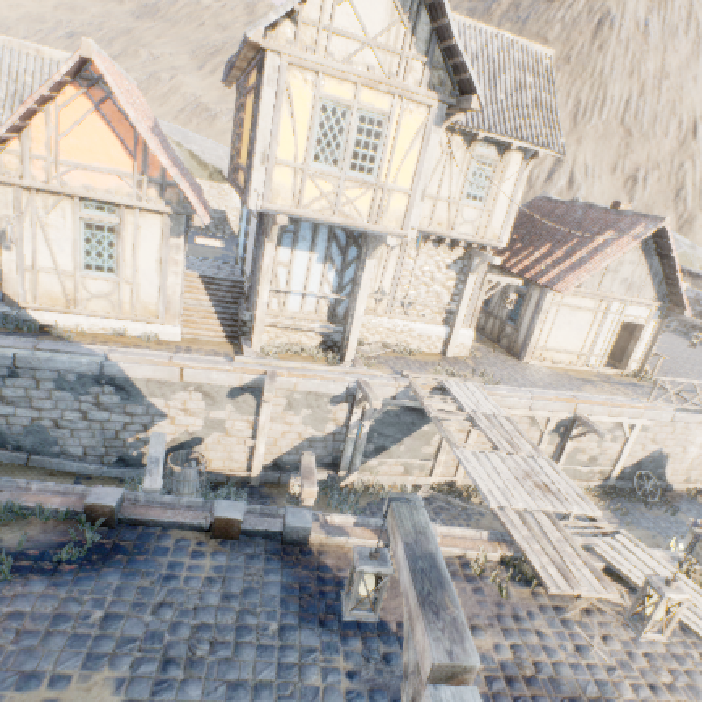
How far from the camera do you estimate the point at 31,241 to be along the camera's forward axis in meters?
12.9

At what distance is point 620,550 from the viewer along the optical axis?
8538mm

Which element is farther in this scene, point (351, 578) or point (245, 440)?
point (245, 440)

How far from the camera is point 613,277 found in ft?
63.7

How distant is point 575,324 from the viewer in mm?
19856

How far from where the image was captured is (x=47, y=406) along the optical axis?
12379mm

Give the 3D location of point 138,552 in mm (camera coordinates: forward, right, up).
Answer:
(6725, -2830, -2712)

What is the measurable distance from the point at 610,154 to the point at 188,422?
66.1m

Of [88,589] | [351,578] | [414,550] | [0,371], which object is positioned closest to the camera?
[414,550]

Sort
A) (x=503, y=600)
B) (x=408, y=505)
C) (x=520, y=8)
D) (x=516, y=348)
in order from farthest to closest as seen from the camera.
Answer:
1. (x=520, y=8)
2. (x=516, y=348)
3. (x=503, y=600)
4. (x=408, y=505)

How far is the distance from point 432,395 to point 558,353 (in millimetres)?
8632

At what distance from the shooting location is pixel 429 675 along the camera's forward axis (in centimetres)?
248

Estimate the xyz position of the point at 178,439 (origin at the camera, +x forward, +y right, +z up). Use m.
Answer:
(13.50, -4.50, -2.38)

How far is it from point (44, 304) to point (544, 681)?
1361cm

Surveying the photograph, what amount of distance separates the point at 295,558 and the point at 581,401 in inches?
498

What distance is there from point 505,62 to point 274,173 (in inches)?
371

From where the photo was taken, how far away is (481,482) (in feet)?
32.3

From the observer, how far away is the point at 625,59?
71647 mm

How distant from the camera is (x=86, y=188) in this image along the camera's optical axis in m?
12.6

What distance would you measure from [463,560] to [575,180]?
6112 centimetres

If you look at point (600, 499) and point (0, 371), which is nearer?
point (0, 371)

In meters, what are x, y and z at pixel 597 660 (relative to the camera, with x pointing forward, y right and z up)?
(6.40, 3.29, -4.14)
